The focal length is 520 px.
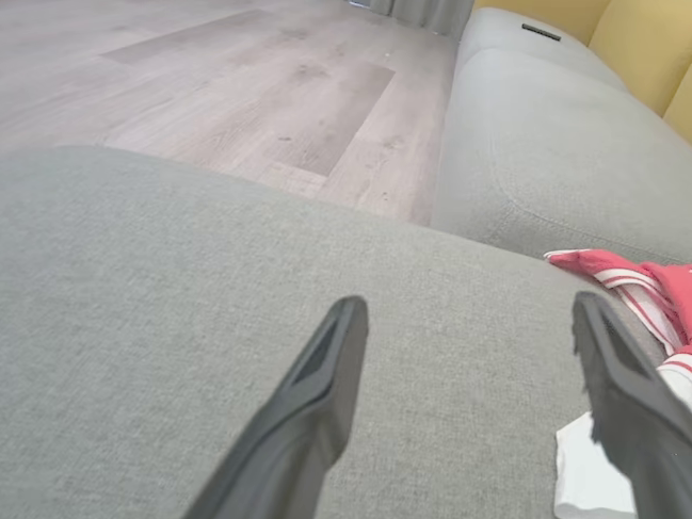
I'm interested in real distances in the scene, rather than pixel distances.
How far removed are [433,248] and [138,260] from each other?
194 millimetres

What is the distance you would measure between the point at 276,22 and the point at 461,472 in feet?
8.365

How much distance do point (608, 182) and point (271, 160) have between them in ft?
2.768

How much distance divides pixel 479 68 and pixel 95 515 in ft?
4.205

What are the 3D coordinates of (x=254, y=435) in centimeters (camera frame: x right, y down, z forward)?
(-1.2, 2.4, 7.6)

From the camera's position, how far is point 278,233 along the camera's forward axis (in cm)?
36.7

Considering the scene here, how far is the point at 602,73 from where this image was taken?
1.613m

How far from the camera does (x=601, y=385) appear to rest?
0.248ft

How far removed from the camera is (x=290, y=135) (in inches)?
57.11

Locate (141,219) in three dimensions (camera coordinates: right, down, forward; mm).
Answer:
(-122, -25, 354)

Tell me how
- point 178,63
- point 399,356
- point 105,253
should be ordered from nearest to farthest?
point 399,356 → point 105,253 → point 178,63

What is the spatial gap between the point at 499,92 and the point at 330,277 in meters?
0.820

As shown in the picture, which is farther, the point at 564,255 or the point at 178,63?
the point at 178,63

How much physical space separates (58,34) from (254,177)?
0.890m

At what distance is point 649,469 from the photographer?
62 millimetres

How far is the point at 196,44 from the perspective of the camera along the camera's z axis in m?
1.922

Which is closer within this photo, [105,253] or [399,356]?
[399,356]

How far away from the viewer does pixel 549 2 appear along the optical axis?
247.8cm

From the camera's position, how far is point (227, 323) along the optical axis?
11.00 inches

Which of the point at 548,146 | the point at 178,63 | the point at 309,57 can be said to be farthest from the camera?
the point at 309,57

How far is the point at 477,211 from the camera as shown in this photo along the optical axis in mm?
653

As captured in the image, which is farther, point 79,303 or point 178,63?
point 178,63

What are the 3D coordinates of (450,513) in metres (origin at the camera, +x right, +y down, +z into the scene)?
(0.042, 0.103, 0.206)
